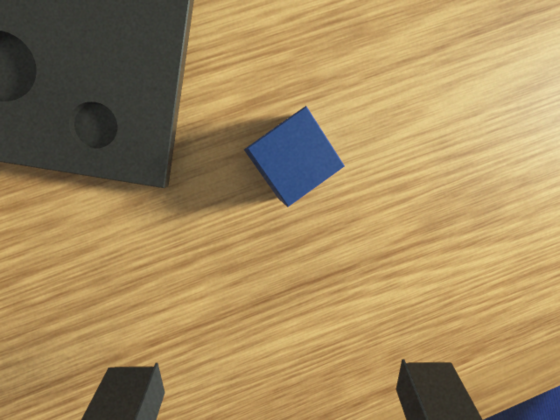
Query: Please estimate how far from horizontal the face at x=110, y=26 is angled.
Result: 0°
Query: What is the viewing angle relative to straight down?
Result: 12°
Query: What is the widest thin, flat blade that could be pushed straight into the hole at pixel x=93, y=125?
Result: 18 mm
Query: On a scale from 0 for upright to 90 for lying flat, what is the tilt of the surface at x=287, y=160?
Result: 90°
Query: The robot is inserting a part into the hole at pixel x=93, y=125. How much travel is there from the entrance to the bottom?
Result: 5 mm
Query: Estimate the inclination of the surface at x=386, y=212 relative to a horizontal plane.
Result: 0°
